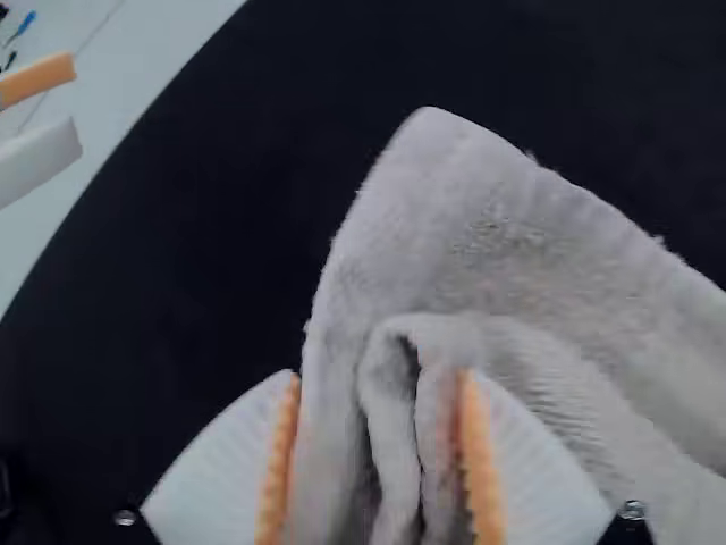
The spot at pixel 101,208 has a depth from the camera of 329 mm.
Depth-wise, the spot at pixel 260,372 exceeds the spot at pixel 600,144 by 32 mm.
The range from the camera to the spot at pixel 554,76 is 214 mm.
